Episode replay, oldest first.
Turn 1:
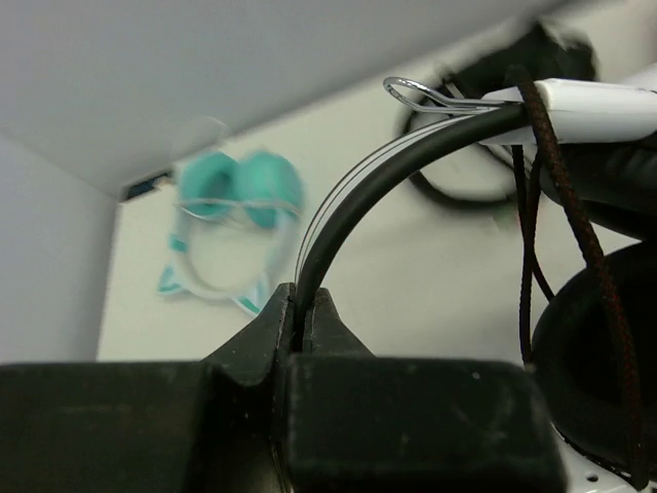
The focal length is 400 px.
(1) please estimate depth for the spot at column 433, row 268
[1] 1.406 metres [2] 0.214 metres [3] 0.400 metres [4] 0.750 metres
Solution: [3]
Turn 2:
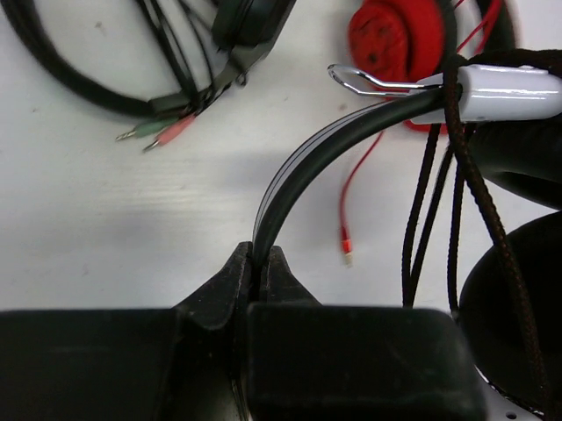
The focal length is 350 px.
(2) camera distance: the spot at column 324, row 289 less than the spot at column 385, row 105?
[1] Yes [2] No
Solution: [2]
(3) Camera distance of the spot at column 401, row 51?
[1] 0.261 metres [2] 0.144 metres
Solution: [1]
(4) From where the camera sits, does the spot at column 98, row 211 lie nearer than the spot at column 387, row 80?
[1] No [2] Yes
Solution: [2]
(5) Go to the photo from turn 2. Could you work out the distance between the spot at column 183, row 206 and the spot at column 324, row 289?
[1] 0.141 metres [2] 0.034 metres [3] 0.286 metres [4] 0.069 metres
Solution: [1]
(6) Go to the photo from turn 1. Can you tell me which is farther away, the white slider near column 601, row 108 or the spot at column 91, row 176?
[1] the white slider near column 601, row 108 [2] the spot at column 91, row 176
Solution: [2]
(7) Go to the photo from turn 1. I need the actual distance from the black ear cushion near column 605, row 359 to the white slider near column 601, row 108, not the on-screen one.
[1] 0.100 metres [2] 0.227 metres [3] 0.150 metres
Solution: [1]
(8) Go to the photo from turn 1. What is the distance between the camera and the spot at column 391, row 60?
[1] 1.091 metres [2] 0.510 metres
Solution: [2]
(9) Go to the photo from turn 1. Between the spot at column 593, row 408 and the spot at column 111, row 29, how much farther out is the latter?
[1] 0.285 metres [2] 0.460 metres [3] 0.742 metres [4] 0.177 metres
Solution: [1]
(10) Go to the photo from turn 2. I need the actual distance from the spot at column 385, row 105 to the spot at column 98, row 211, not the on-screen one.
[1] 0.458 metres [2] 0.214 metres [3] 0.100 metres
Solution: [2]
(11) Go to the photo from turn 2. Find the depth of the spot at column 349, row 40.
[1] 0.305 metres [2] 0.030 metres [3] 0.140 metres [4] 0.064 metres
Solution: [1]
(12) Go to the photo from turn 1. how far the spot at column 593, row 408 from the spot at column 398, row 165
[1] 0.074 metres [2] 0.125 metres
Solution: [2]
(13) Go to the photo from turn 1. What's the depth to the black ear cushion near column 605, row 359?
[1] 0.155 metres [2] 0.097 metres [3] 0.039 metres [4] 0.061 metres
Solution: [1]
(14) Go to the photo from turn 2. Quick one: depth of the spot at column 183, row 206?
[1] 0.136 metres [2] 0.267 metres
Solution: [2]
